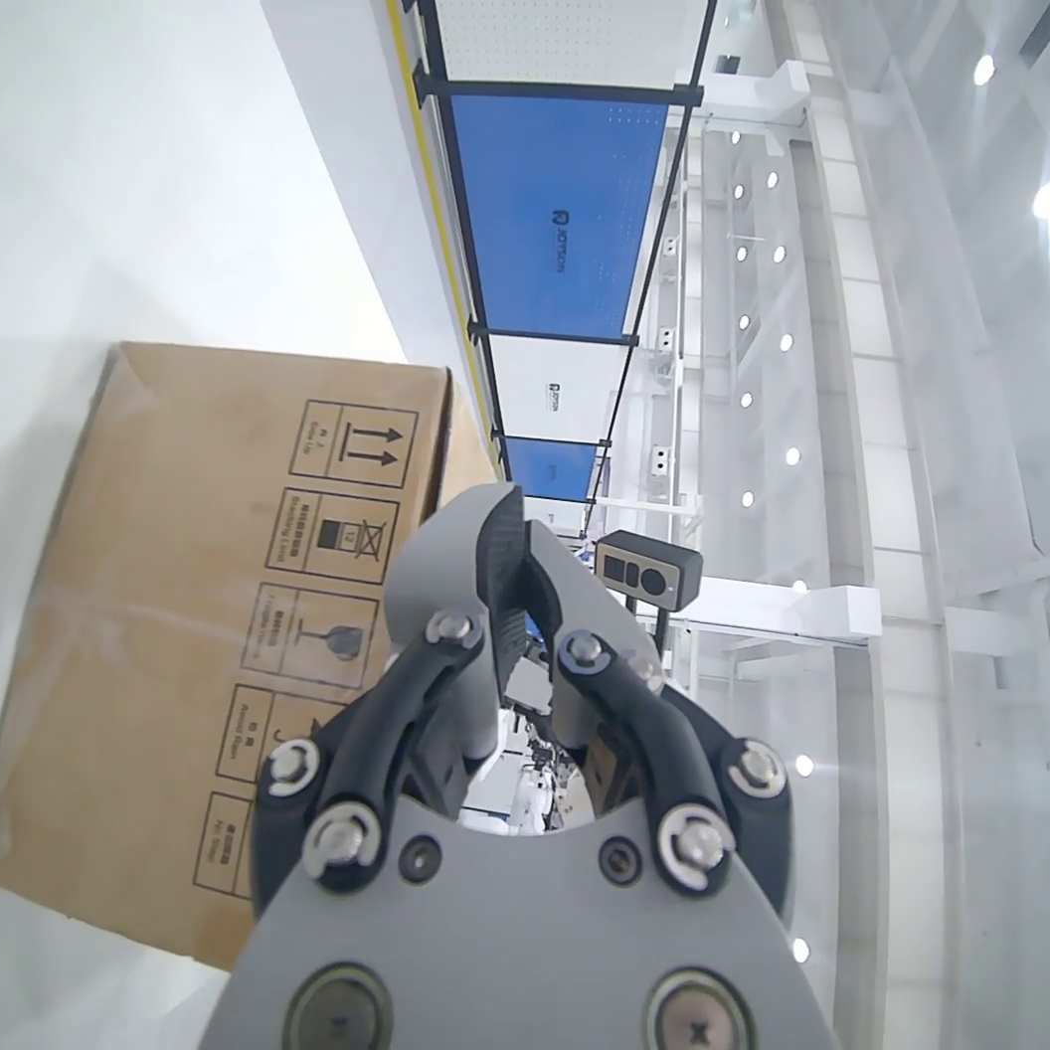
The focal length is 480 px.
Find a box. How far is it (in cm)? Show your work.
Location: (242, 497)
Edges: (116, 932), (325, 358)
Size in the image = √((325 - 116)² + (932 - 358)²) = 611 px
Actual size ≈ 24.1 cm
Distance from the camera = focal length · actual size / size in the image = 480 · 24.1 / 611 = 18.9 cm
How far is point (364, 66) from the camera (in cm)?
143.8
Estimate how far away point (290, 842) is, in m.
0.067
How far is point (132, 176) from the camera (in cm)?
20.0
